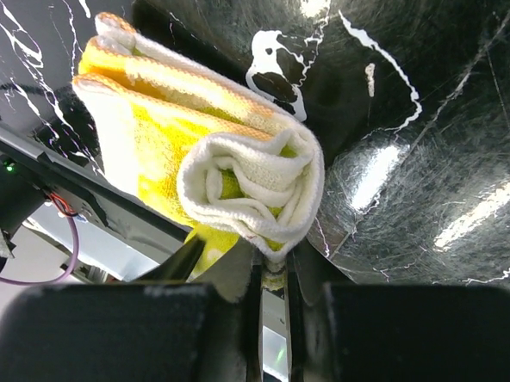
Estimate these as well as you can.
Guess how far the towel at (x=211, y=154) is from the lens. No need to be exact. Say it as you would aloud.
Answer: four inches
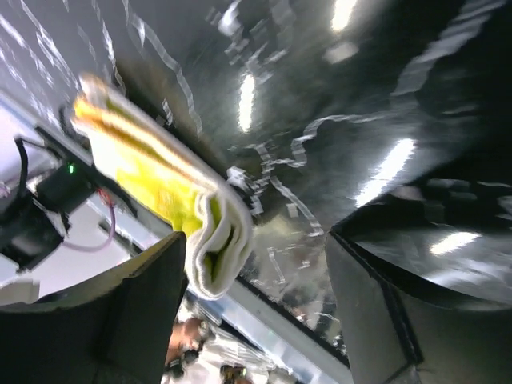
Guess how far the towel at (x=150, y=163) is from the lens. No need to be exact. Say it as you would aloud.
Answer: seven inches
